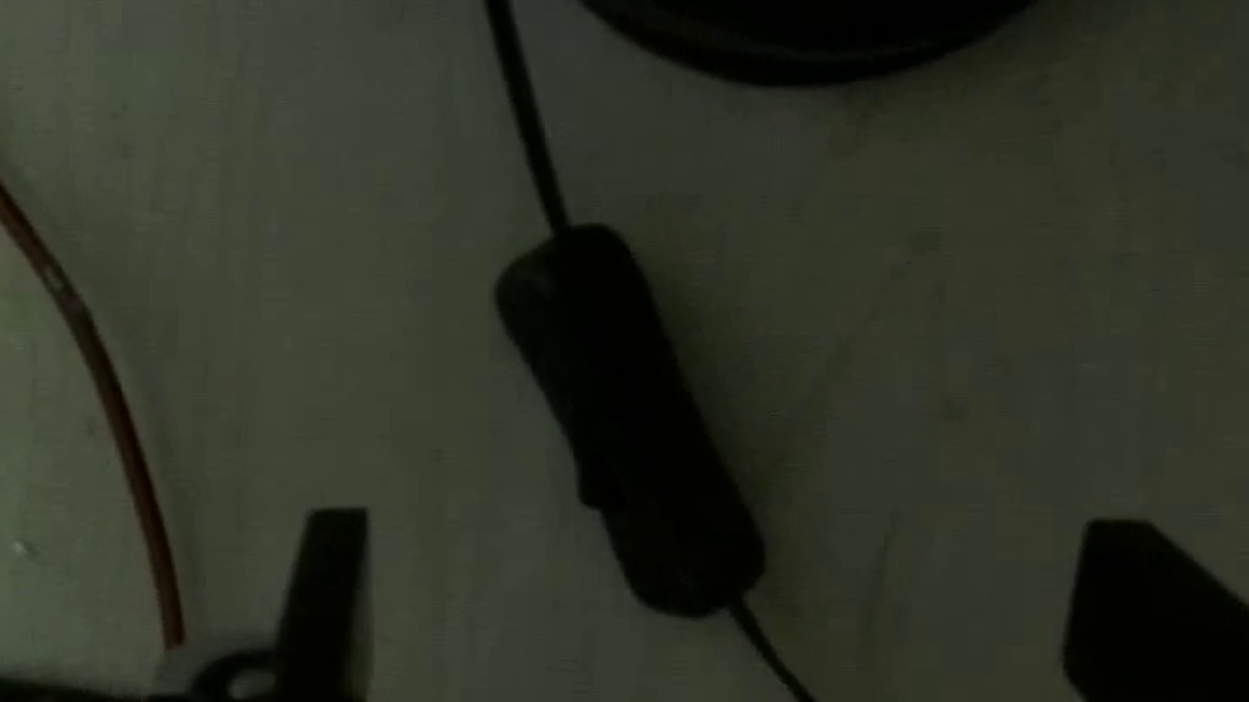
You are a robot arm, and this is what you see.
1. Find the true width of the black inline switch. Tell me briefly.
Approximately 0.018 m.
2. Guess the length of the black inline switch. Tell me briefly.
About 0.058 m.
3. How far away from the viewer does the black inline switch sit? Answer in a sentence.
That's 0.181 m.
